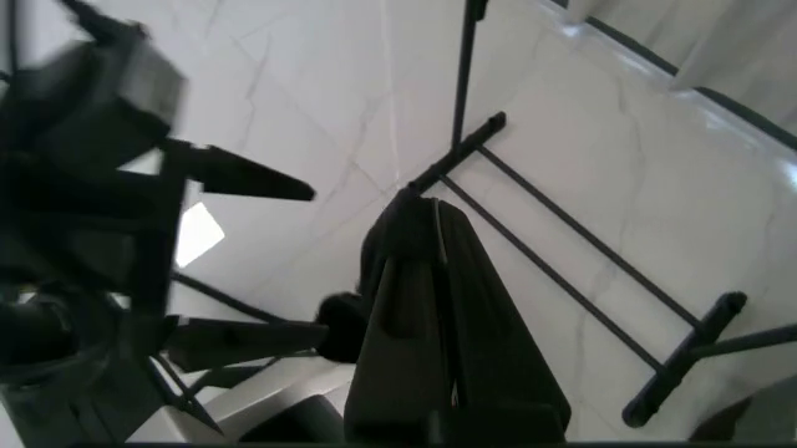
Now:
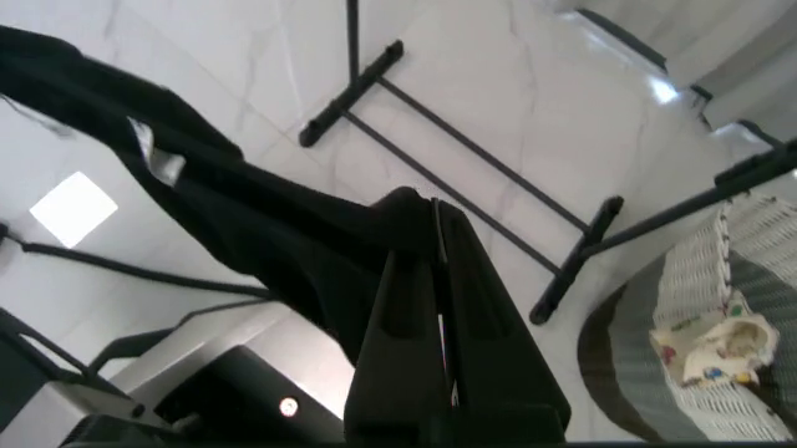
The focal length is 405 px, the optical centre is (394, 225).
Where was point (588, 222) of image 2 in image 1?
[700, 316]
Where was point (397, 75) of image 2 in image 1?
[498, 144]
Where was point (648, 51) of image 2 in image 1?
[781, 133]
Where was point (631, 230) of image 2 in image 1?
[756, 338]
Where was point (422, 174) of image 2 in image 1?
[513, 244]
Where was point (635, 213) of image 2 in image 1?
[761, 318]
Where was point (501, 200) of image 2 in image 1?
[596, 280]
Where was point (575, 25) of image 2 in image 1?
[692, 103]
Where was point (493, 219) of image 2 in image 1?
[587, 299]
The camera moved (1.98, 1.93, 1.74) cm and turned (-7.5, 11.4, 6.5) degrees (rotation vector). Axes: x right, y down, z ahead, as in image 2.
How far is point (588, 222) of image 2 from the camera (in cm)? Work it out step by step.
Same point in image 1: (700, 316)
Lens distortion: small
Corrected for the turn = (700, 316) rotated by (7.5, -11.4, -6.5) degrees = (590, 228)
Parallax in y = 228 - 222 = 6 px, too small to triangulate
Depth by eye ~ 105.5 cm
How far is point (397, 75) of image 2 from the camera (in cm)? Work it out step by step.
Same point in image 1: (498, 144)
Lens distortion: small
Corrected for the turn = (498, 144) rotated by (7.5, -11.4, -6.5) degrees = (405, 83)
Parallax in x = 405 - 397 = 8 px, too small to triangulate
Depth by eye ~ 114.0 cm
